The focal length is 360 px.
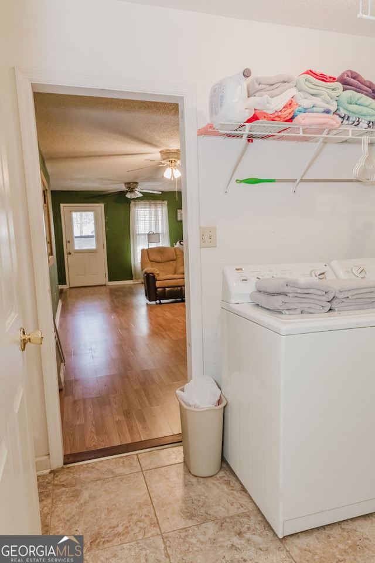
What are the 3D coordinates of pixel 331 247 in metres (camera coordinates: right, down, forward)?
(0.88, -0.21, 2.18)

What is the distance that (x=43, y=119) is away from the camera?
3316 millimetres

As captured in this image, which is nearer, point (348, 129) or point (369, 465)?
point (369, 465)

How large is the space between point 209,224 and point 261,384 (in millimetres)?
902

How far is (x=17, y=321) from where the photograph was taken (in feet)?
3.57

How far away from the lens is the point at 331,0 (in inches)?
66.6

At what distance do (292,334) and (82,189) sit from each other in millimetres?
7931

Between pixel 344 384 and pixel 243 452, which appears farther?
pixel 243 452

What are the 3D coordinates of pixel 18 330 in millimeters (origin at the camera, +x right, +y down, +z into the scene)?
(-496, 144, 1052)

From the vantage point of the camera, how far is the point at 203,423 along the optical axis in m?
1.73

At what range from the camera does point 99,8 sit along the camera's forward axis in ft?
5.43

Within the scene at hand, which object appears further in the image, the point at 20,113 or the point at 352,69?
the point at 352,69

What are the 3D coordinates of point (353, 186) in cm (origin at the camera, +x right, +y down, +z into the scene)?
(101, -58, 218)

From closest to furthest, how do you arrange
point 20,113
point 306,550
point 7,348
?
point 7,348 → point 306,550 → point 20,113

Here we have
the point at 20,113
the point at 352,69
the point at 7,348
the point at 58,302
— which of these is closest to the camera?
the point at 7,348

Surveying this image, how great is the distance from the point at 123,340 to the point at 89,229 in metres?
5.01

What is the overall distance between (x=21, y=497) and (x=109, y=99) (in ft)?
8.98

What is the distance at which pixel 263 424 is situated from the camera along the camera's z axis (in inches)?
56.2

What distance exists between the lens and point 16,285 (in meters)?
1.19

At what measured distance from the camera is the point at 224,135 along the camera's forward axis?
72.7 inches

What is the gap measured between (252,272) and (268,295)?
0.29m

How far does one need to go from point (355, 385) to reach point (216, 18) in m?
1.85

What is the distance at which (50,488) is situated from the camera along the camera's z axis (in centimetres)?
172
